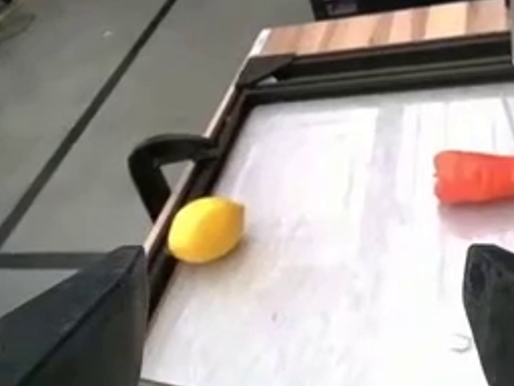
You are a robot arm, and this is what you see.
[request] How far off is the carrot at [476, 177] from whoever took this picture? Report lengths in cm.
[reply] 50.1 centimetres.
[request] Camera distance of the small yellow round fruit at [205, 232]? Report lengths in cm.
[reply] 53.7 centimetres.
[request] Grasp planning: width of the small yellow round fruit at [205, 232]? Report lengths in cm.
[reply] 6.0 centimetres.
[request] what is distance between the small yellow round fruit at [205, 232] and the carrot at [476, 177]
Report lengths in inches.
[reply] 8.6 inches.
